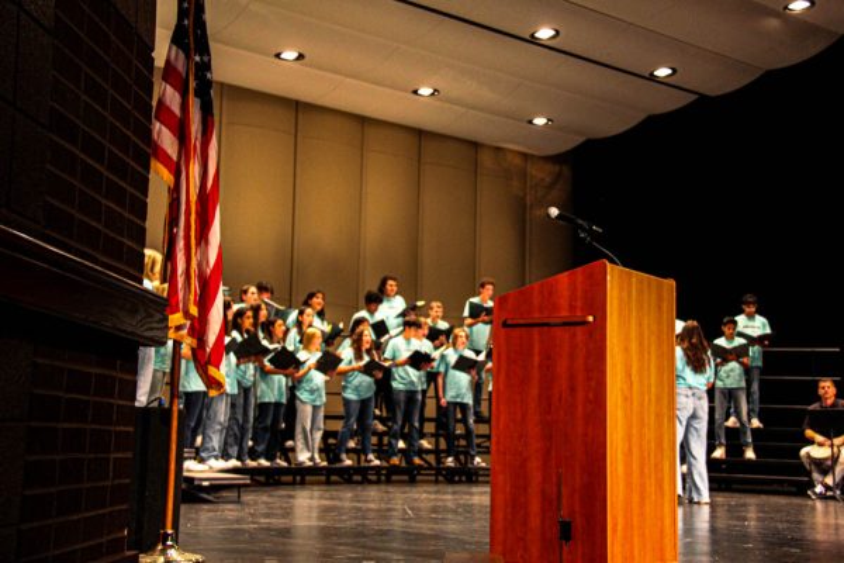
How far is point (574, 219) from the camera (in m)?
4.438
